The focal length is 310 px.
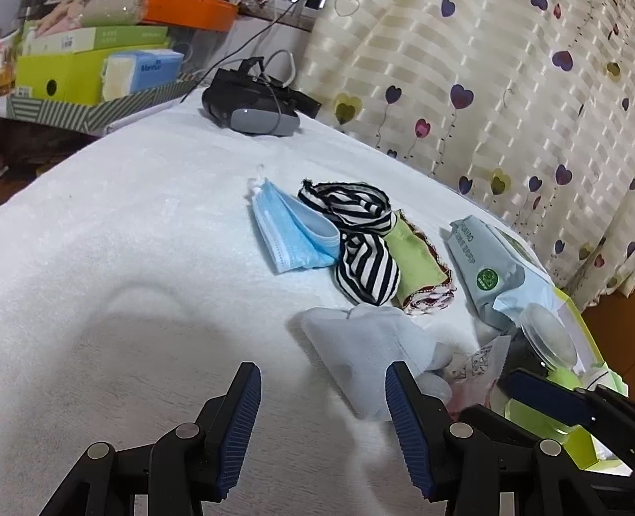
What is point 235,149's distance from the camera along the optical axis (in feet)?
1.159

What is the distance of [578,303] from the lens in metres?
0.859

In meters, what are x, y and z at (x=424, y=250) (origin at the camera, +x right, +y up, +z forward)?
(0.091, 0.008, 0.257)

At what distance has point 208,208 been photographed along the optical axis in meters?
0.247

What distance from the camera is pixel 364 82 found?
62.3cm

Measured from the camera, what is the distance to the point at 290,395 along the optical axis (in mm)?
152

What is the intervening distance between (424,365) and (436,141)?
74.1 cm

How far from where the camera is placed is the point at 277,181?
32.5 centimetres

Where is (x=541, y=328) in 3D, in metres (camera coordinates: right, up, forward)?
(0.181, -0.053, 0.202)

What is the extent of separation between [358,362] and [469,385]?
0.065 meters

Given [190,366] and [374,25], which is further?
[374,25]

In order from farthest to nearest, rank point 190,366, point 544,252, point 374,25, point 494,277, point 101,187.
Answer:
1. point 544,252
2. point 374,25
3. point 494,277
4. point 101,187
5. point 190,366

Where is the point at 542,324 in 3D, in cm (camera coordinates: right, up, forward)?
(18.7, -5.1, 20.7)

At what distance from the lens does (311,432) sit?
5.51 inches

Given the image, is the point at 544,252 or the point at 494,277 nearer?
the point at 494,277

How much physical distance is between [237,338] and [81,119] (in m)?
0.358

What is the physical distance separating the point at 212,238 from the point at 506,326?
0.910 ft

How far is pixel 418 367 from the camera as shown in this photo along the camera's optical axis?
0.484ft

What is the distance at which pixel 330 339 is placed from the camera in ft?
0.509

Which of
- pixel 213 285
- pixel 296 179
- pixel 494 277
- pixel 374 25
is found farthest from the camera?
pixel 374 25

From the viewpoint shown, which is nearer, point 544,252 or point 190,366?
point 190,366

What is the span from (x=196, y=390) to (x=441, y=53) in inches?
31.28
